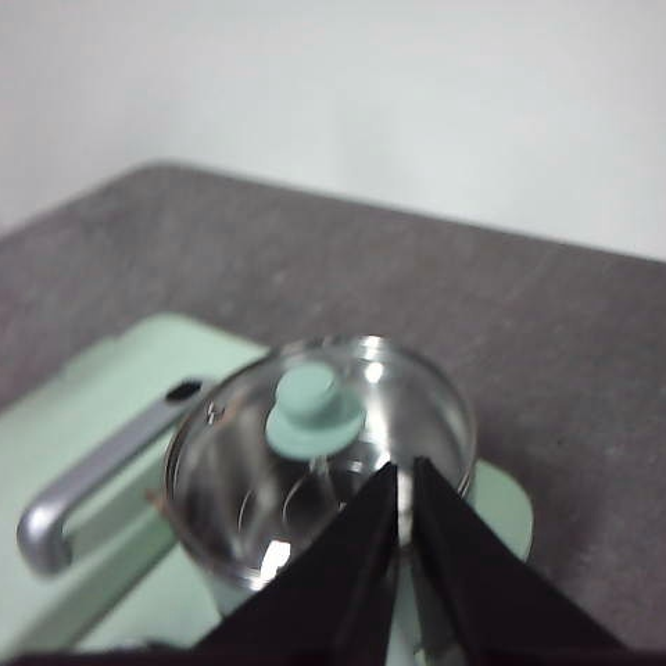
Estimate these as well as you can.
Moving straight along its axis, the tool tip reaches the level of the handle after 15.7 centimeters.
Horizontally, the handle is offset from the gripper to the left.
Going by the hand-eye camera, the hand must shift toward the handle down.
